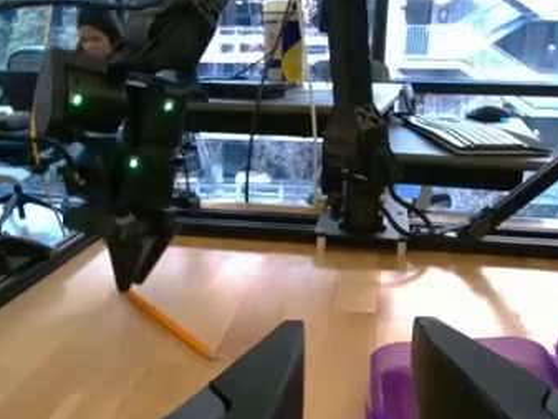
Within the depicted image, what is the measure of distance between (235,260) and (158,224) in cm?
17.3

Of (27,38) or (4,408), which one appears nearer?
(4,408)

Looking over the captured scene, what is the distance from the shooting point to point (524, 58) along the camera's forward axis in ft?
10.17

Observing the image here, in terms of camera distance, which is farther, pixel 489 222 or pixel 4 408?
pixel 489 222

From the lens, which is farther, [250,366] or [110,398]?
[110,398]

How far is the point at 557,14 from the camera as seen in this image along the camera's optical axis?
3010 mm

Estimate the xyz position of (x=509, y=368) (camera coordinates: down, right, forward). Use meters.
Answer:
(0.024, 0.035, 0.078)

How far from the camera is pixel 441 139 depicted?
102.9cm

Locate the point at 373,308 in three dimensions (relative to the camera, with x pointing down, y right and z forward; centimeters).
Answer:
(10.6, 10.0, 56.0)

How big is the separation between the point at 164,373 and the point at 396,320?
9.31 inches

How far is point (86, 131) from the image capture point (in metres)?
0.49

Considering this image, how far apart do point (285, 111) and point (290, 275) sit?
48.6 cm

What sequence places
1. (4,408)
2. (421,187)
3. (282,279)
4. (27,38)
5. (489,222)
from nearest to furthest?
1. (4,408)
2. (282,279)
3. (489,222)
4. (421,187)
5. (27,38)

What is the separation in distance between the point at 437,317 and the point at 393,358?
11.0 cm

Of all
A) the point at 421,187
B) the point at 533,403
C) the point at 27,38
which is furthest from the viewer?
the point at 27,38

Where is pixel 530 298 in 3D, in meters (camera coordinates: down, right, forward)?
(0.100, 0.282, 0.586)

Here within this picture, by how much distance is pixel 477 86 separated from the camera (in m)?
3.16

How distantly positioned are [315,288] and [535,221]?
386 mm

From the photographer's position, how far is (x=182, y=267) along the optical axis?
2.155 feet

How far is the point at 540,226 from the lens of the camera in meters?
0.75

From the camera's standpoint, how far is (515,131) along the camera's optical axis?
3.614 ft

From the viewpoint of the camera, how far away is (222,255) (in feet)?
2.28

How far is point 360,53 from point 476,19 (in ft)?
9.21
